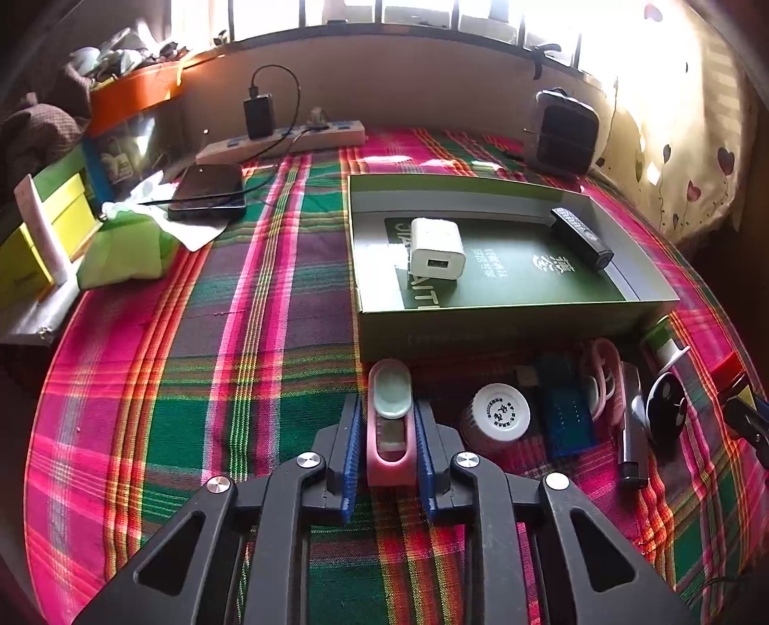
Is the white charger too wide for a parallel gripper with a 6 cm stroke?
a. No
b. Yes
a
In the image, to move the pink clip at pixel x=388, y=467 to the white charger, is the direction down or up?
a. up
b. down
a
Is the pink clip too wide to go between the gripper's fingers at their full opening of 3.5 cm?
a. Yes
b. No
b
i need to know: does the pink clip go farther from the camera or closer to the camera when it's moved to the white charger?
a. farther
b. closer
a
